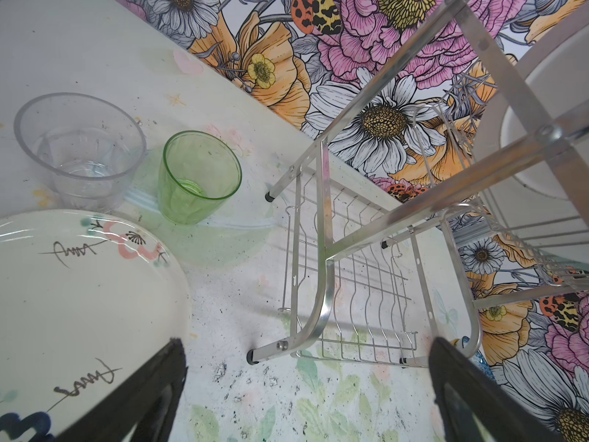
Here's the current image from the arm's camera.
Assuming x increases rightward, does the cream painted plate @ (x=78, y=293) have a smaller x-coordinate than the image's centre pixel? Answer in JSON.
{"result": "yes"}
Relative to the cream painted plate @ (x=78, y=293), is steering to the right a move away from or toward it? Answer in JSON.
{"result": "away from"}
